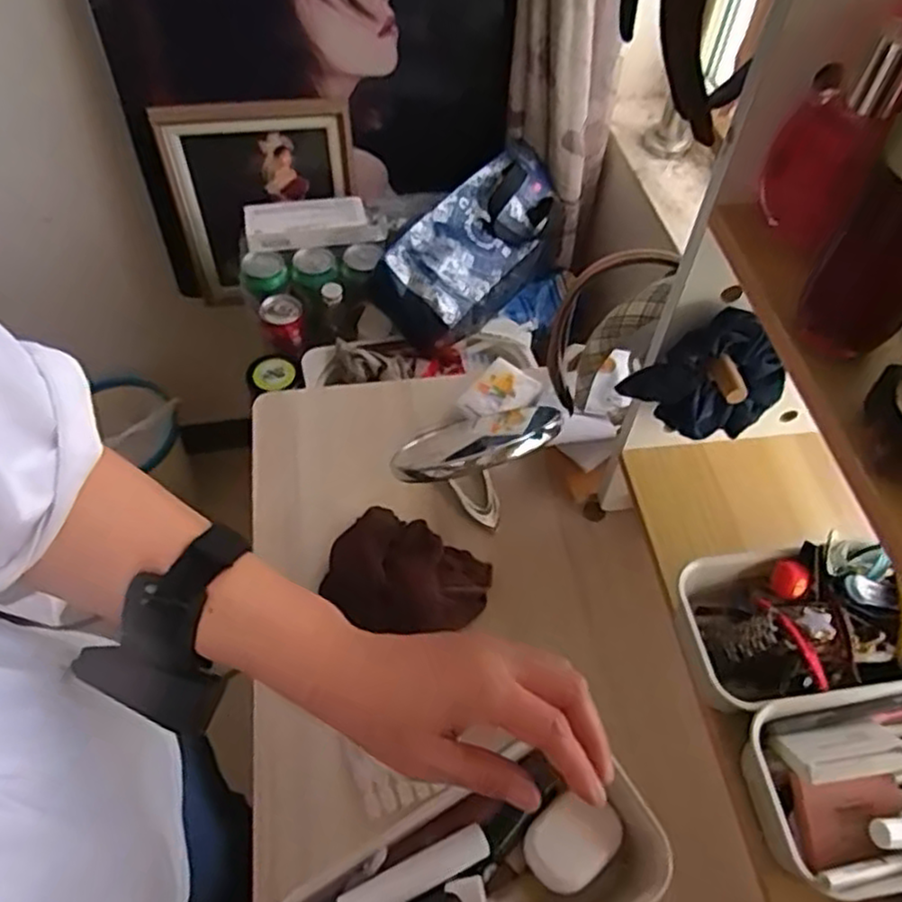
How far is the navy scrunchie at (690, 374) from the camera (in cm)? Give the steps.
Endpoints: (655, 416), (766, 333)
True size: about 9.4 cm
Size in pixels = sqrt((766 - 655)^2 + (416 - 333)^2) = 139 px
Focal length: about 720 px
Distance = focal length * true size / size in pixels = 720 * 9.4 / 139 = 48.7 cm
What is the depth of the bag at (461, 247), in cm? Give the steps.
Endpoints: (390, 321), (552, 184)
True size: about 27.9 cm
Size in pixels = sqrt((552 - 390)^2 + (321 - 184)^2) = 212 px
Distance = focal length * true size / size in pixels = 720 * 27.9 / 212 = 94.8 cm
